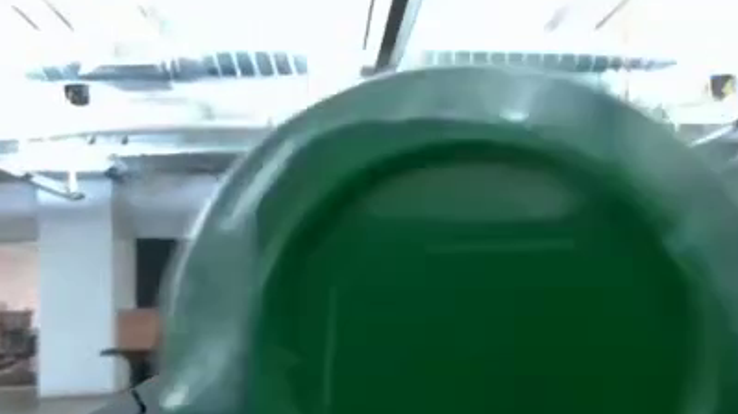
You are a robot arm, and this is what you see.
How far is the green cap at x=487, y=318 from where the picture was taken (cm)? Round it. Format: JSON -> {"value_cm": 6}
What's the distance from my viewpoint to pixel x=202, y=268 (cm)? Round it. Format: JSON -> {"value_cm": 7}
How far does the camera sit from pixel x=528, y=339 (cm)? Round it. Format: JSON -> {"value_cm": 6}
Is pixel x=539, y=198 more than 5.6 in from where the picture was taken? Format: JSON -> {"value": false}
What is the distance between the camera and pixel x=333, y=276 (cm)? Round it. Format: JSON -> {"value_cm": 6}
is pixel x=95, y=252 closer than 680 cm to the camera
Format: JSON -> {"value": true}
